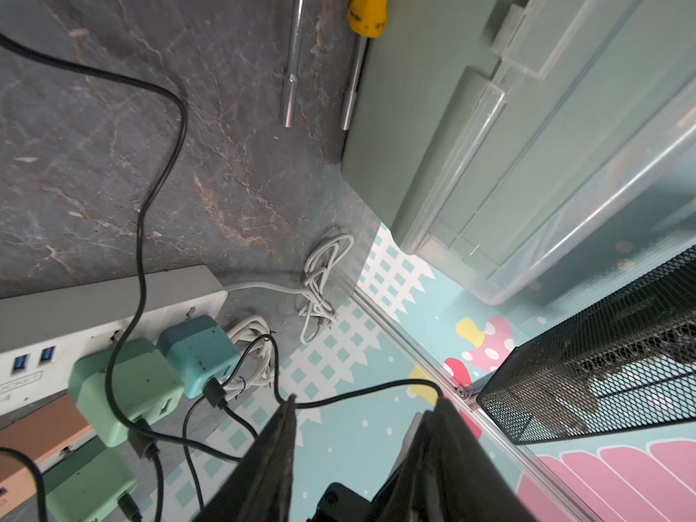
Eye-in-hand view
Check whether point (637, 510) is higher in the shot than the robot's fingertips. No
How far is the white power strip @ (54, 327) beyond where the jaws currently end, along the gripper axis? 0.056m
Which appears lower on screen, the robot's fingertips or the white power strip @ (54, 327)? The robot's fingertips
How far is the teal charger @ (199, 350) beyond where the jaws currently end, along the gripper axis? 0.098m
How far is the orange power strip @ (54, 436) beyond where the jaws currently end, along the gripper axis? 0.067m
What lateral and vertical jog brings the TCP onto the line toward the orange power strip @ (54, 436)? Left by 0.217m, down by 0.113m
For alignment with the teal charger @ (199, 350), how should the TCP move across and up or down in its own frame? Left by 0.119m, down by 0.068m
